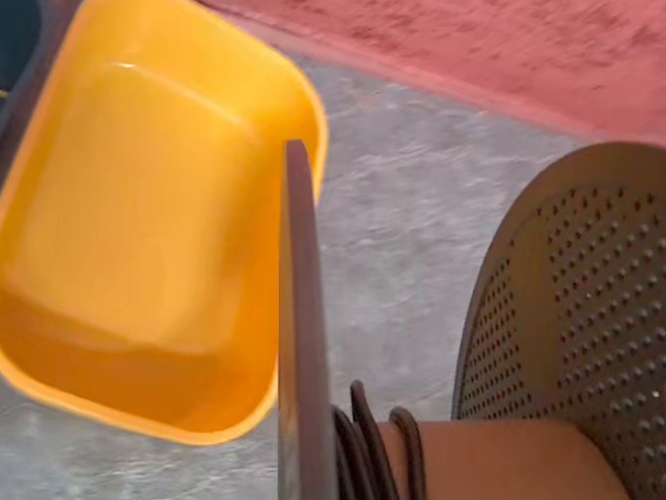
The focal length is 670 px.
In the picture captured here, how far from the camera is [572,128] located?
28.44 inches

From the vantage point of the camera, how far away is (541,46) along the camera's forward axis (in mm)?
618

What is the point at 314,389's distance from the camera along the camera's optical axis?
81 millimetres

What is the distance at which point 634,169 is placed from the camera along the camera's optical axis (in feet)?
0.413

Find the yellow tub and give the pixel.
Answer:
[25, 197]

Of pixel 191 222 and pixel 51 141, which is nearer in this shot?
pixel 51 141

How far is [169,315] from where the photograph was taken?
1.360 ft

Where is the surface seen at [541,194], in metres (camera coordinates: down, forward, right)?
(-0.012, 0.161, 0.049)

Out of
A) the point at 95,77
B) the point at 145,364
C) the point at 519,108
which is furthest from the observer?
the point at 519,108

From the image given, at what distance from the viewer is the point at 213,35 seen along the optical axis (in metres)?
0.433

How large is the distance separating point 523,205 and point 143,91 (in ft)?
1.124

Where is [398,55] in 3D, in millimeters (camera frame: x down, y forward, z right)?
(-159, 612, 57)

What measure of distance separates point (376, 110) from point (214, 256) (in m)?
0.206

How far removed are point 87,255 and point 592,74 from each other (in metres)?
0.501

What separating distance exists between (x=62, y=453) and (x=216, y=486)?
0.302 ft

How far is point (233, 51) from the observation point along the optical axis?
17.41 inches

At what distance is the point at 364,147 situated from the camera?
0.552 metres
